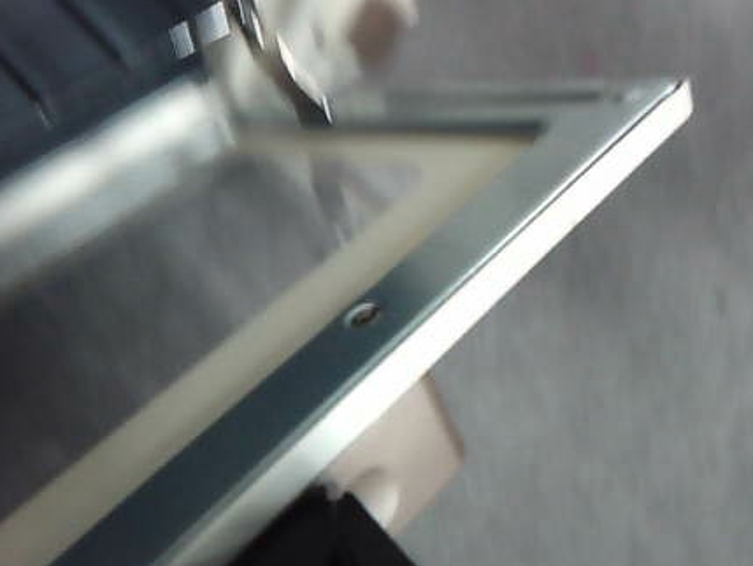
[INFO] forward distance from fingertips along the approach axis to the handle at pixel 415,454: 2 cm
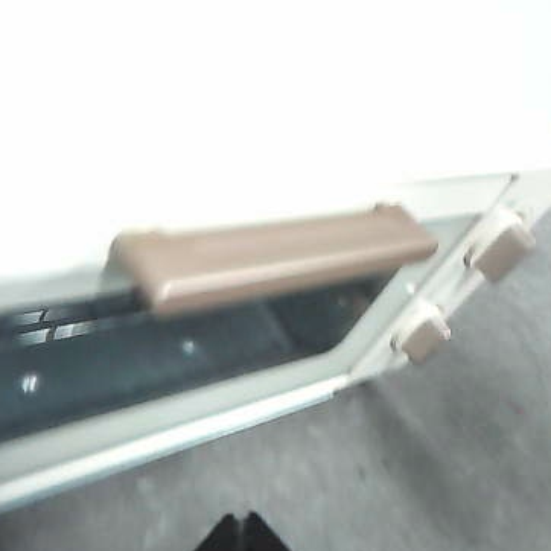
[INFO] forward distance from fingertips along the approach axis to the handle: 12 cm
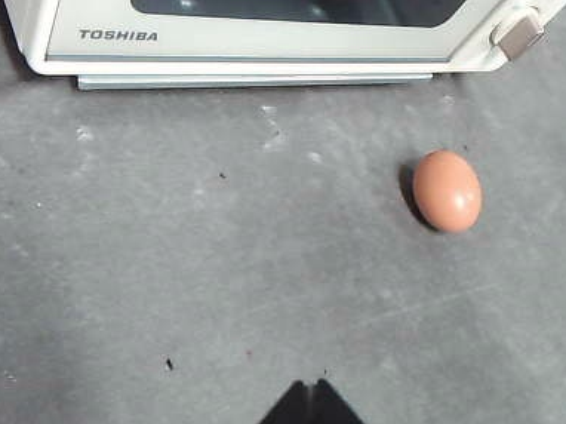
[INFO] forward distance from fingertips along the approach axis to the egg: 33 cm
